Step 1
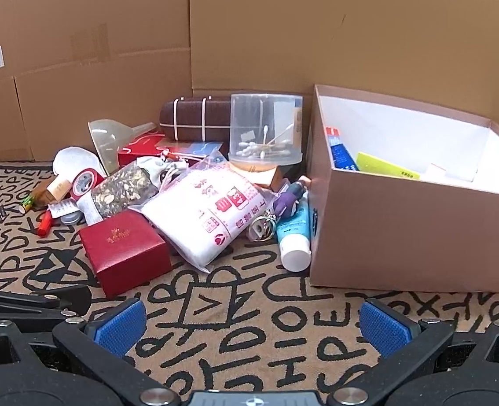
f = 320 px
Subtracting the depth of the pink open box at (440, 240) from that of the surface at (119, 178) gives 10.8 centimetres.
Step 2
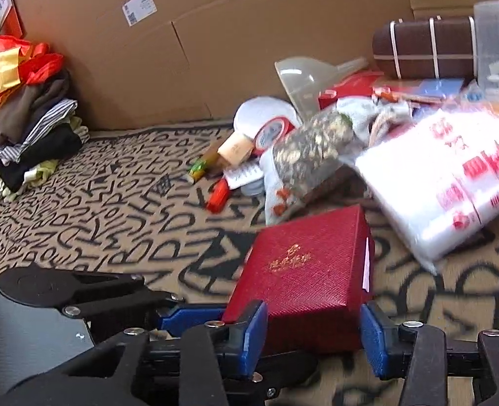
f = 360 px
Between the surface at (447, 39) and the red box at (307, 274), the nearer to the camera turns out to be the red box at (307, 274).
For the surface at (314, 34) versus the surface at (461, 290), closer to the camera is the surface at (461, 290).
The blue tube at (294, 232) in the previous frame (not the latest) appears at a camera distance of 32.0 centimetres.
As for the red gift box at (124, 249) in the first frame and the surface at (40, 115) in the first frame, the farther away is the surface at (40, 115) in the first frame.
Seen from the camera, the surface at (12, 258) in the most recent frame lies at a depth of 45.2 centimetres.
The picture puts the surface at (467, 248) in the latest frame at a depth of 19.8 centimetres.
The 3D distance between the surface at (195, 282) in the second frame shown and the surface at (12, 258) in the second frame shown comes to 35.5 centimetres.
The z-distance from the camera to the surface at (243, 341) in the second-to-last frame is 23.9 centimetres.
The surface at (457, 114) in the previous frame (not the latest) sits 42.4 centimetres from the camera.
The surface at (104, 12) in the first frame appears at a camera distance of 40.2 centimetres.
